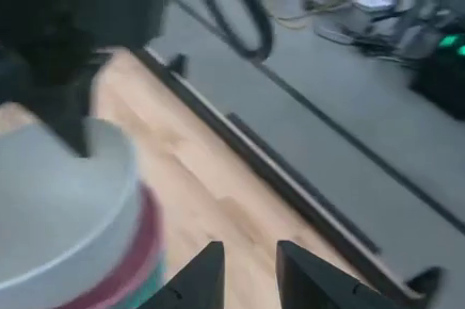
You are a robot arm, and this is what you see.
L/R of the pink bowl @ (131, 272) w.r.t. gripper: Left.
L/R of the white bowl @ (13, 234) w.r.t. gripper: Left.
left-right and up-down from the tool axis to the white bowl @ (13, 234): Left 0.18 m, down 0.07 m.
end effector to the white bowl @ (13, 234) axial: 0.15 m.
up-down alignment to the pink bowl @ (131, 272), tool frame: Down 0.08 m.
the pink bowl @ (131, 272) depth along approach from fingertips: 0.11 m.
